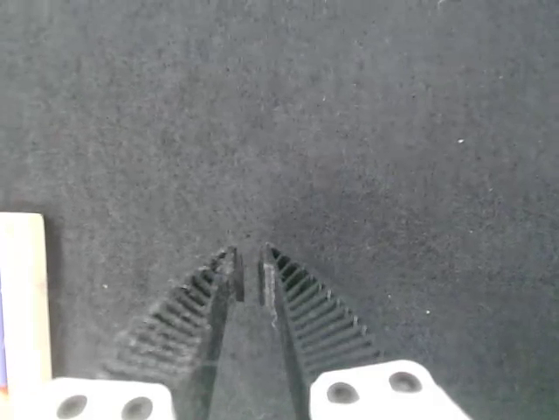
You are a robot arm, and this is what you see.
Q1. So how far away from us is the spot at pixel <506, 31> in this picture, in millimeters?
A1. 135 millimeters

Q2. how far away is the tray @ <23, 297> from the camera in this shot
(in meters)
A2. 0.13 meters

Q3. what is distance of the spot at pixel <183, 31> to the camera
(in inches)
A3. 5 inches

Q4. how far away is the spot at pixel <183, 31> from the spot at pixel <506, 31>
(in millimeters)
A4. 109 millimeters

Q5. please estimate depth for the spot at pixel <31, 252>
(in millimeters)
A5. 134 millimeters

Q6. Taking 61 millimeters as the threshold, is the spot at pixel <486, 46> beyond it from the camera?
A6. yes

